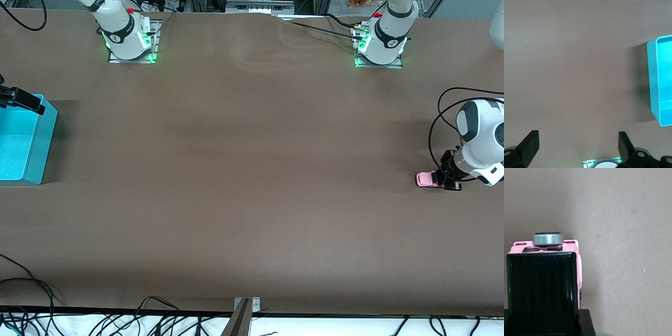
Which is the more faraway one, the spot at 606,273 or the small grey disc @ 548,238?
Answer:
the spot at 606,273
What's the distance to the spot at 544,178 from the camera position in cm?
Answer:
18.1 cm
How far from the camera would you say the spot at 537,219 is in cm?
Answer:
18.3 cm
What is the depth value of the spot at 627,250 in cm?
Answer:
19.4 cm
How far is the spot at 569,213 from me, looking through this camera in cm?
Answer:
18.6 cm
